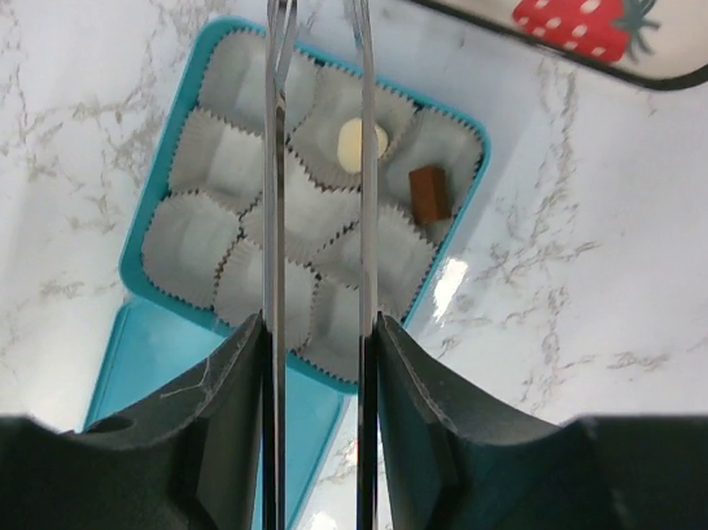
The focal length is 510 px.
> If the arm must approach the white candy at 349,143 from the side without crossing over the marble in the image, should it come from the left or right?
Left.
> If the white candy at 349,143 tows the marble behind it, which way is the pair heading in the image, left or right?
Left.
